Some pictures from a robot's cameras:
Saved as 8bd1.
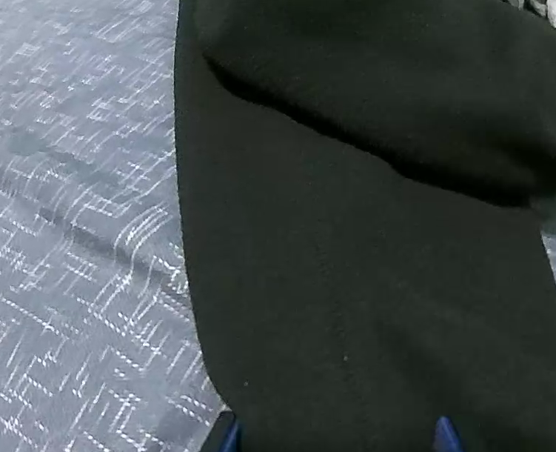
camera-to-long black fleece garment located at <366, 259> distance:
144mm
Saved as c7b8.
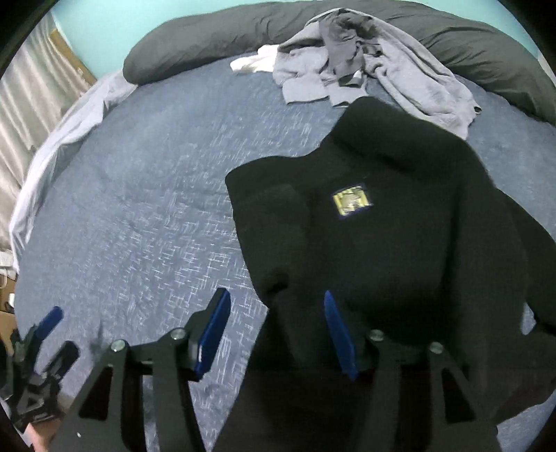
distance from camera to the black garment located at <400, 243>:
141mm
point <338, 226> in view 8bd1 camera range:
150mm
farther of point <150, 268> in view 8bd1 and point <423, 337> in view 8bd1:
point <150, 268> in view 8bd1
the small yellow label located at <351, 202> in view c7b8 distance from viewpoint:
175mm
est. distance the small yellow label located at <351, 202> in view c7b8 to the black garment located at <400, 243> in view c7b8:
56mm
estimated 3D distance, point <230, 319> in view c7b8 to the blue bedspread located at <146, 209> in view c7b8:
210mm
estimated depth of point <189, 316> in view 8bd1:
143mm
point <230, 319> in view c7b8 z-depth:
186mm
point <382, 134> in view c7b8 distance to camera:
153mm
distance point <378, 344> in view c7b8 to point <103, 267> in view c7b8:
353mm
